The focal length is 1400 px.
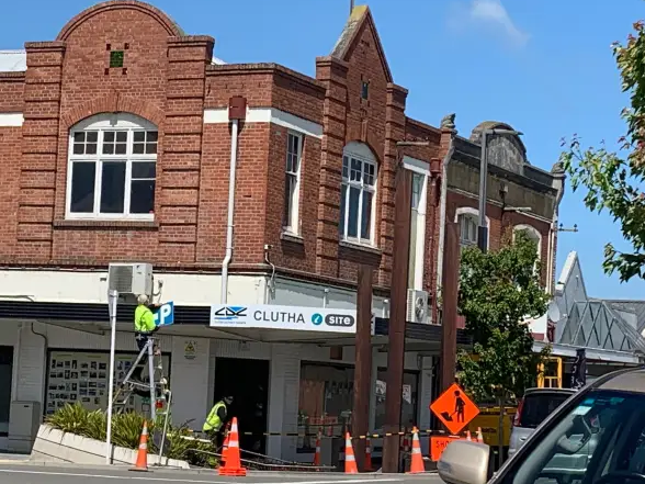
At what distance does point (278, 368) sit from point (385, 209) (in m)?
5.08

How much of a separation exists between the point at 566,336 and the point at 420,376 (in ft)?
33.3

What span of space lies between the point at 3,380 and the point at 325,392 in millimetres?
7836

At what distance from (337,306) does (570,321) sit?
17064mm

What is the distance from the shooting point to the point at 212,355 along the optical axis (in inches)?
1263

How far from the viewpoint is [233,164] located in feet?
102

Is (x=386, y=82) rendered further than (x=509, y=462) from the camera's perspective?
Yes

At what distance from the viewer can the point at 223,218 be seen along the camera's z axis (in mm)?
31144

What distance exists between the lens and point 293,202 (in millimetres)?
32379

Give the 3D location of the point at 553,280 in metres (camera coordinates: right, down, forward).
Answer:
(7.54, 1.25, 45.82)

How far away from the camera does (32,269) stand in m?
32.3

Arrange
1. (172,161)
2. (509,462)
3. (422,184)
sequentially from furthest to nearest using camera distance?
1. (422,184)
2. (172,161)
3. (509,462)

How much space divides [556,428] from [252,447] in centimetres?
2704

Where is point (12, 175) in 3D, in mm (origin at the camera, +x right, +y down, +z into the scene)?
(-7303, -1578, 32730)

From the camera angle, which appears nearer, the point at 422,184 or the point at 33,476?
the point at 33,476

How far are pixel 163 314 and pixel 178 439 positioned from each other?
2.42 meters

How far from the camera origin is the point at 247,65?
3126cm

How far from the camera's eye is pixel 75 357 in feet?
108

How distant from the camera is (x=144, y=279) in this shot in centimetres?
2999

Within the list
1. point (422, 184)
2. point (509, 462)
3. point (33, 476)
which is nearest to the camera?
point (509, 462)

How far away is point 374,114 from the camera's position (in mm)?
34865

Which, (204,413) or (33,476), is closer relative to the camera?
(33,476)

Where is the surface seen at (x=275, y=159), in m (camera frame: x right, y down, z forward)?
(-1.05, -1.85, 31.35)
